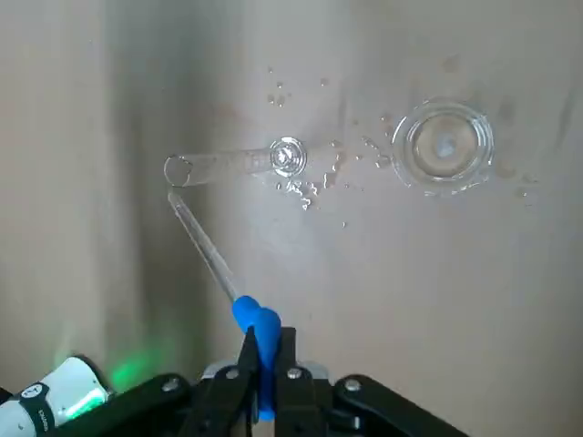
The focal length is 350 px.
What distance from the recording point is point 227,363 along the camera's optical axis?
0.120 metres

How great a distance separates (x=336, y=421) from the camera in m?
0.100

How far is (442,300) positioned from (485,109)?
0.252 m

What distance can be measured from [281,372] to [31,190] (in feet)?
3.108

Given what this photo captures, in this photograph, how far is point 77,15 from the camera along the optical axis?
64.8 cm

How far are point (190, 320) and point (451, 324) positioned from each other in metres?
0.472

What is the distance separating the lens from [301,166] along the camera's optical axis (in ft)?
1.725

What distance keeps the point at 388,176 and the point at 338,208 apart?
0.282 ft

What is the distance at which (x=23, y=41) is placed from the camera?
0.726m

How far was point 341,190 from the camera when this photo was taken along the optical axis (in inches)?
20.04

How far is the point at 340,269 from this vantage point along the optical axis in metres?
0.536

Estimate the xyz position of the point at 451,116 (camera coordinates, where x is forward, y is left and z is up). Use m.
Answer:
(0.429, -0.194, 0.126)

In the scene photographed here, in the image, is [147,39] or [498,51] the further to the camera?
[147,39]

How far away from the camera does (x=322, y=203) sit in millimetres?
525

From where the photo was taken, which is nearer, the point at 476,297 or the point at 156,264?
the point at 476,297

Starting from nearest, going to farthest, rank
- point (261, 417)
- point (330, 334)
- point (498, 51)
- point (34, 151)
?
point (261, 417) < point (498, 51) < point (330, 334) < point (34, 151)

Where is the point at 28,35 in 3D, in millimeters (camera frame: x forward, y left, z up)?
(716, 538, 377)
